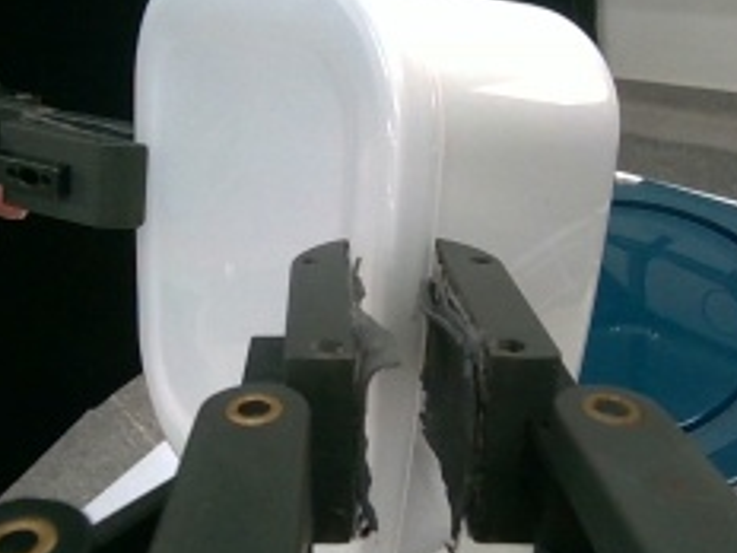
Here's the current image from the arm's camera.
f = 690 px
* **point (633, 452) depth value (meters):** 0.065
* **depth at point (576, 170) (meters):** 0.163
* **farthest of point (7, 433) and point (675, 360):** point (7, 433)
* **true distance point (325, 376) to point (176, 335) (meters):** 0.116
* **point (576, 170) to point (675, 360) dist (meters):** 0.094
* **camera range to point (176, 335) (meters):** 0.181
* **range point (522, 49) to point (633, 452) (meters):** 0.106
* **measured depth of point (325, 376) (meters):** 0.075
